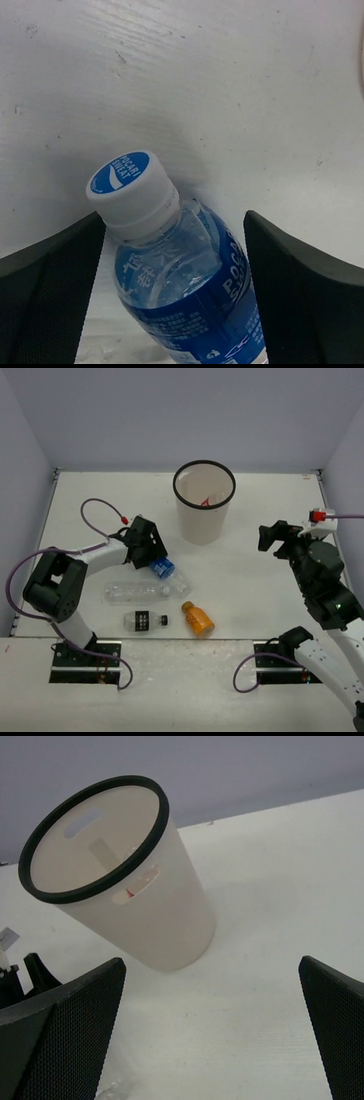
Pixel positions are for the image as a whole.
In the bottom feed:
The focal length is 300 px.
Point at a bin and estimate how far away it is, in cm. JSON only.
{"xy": [148, 910], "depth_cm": 34.8}
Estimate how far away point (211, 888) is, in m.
0.57
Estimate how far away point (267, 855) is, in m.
0.57
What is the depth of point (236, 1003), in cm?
44.0
